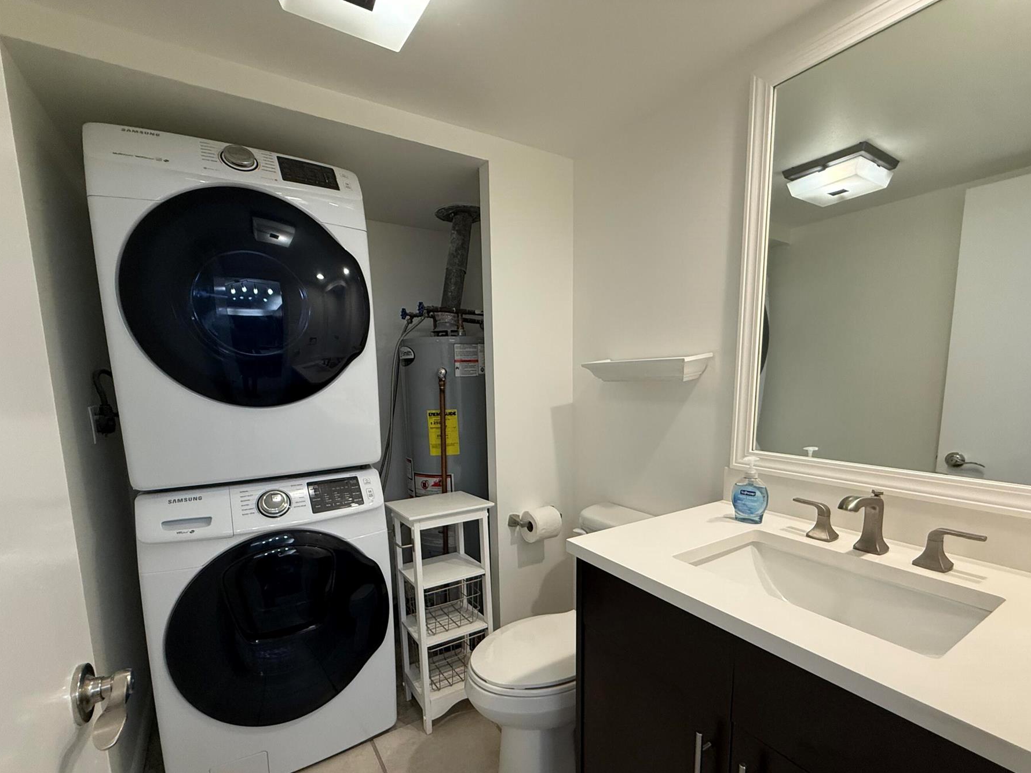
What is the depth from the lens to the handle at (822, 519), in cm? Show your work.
Edge pixels: (793, 499), (838, 539)
True span across the line of sight ≈ 14.0 cm
Apparent span = √((838 - 793)² + (539 - 499)²) = 60 px
Focal length ≈ 480 px
Distance = focal length · true span / apparent span = 480 · 14.0 / 60 = 112.0 cm
